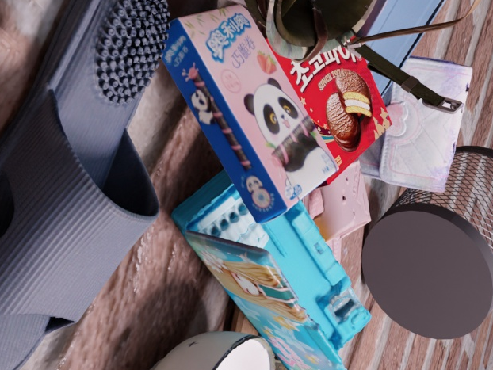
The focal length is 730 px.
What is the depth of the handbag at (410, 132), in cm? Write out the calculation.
Endpoints: (429, 58), (397, 186)
Physical size ≈ 16.1 cm
Size in pixels = √((429 - 397)² + (186 - 58)²) = 132 px
Depth = focal length × physical size / size in pixels = 730 × 16.1 / 132 = 89.0 cm
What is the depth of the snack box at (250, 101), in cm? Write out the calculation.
Endpoints: (193, 14), (299, 201)
Physical size ≈ 15.9 cm
Size in pixels = √((299 - 193)² + (201 - 14)²) = 215 px
Depth = focal length × physical size / size in pixels = 730 × 15.9 / 215 = 54.0 cm
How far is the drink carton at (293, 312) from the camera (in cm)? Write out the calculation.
Endpoints: (273, 238), (330, 353)
Physical size ≈ 12.6 cm
Size in pixels = √((330 - 273)² + (353 - 238)²) = 128 px
Depth = focal length × physical size / size in pixels = 730 × 12.6 / 128 = 71.9 cm
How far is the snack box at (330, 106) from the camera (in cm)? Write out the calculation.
Endpoints: (278, 54), (326, 184)
Physical size ≈ 12.8 cm
Size in pixels = √((326 - 278)² + (184 - 54)²) = 139 px
Depth = focal length × physical size / size in pixels = 730 × 12.8 / 139 = 67.2 cm
